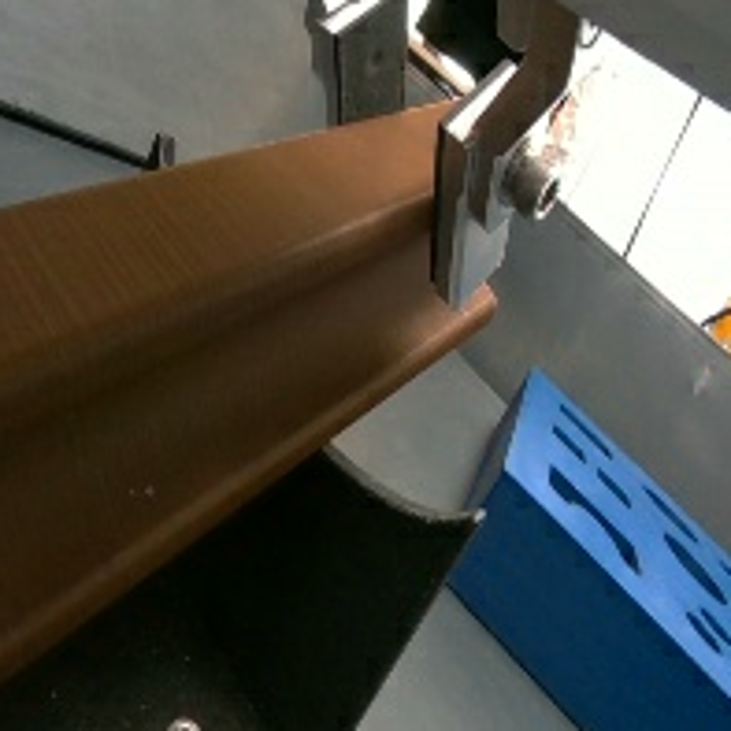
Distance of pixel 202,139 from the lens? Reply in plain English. Seen from the camera, pixel 202,139 lies at a depth of 41.4cm.
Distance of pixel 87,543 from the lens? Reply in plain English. Seen from the camera, pixel 87,543 lies at a depth of 10.2cm.
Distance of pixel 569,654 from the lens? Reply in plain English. Seen from the camera, pixel 569,654 lies at a depth of 24.6cm.
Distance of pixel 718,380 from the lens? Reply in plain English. Seen from the camera, pixel 718,380 lies at a depth of 47.9cm.
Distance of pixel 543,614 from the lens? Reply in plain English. Seen from the camera, pixel 543,614 lies at a depth of 24.8cm.
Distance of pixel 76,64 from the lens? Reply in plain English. Seen from the camera, pixel 76,64 lies at a depth of 33.0cm.
